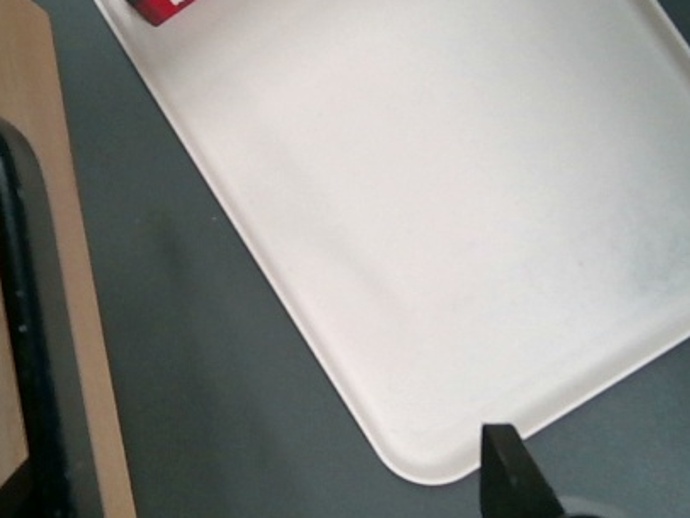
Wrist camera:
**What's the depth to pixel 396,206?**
38.0 cm

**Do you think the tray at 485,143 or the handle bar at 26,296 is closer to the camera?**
the handle bar

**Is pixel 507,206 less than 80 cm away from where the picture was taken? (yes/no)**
yes

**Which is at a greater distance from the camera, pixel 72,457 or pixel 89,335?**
pixel 89,335

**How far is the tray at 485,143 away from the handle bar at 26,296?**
30.4 cm

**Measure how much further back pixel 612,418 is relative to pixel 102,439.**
15.9 cm

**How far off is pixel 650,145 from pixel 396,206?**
14.7 cm

